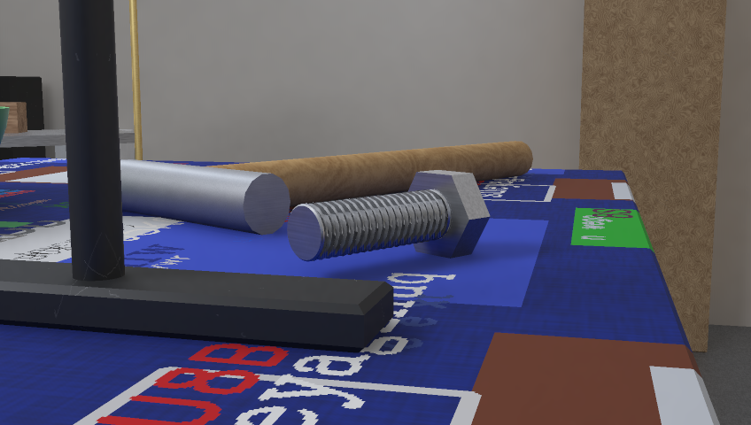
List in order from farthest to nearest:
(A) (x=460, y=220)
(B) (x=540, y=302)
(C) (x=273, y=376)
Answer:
(A) (x=460, y=220), (B) (x=540, y=302), (C) (x=273, y=376)

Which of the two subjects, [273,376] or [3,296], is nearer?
[273,376]

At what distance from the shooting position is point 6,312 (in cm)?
23.2

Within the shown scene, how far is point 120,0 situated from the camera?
9.330 ft

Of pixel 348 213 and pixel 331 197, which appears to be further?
pixel 331 197

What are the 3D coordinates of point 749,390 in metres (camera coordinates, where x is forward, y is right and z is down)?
(2.017, 0.864, 0.412)

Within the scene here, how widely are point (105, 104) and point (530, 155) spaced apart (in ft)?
1.377

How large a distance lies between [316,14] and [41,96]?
0.945 m

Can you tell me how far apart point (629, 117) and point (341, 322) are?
7.152ft

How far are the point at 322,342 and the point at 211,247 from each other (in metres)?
0.149

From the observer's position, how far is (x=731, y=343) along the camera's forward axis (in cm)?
238.5

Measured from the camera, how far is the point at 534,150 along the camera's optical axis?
8.601 ft

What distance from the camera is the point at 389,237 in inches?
11.95

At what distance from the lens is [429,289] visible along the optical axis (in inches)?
10.90

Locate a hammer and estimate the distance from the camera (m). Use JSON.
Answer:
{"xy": [304, 179], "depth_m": 0.452}

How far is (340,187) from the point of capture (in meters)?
0.472

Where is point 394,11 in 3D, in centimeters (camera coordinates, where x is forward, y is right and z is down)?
(265.5, 5.8, -61.2)

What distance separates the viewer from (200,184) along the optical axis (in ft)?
1.278
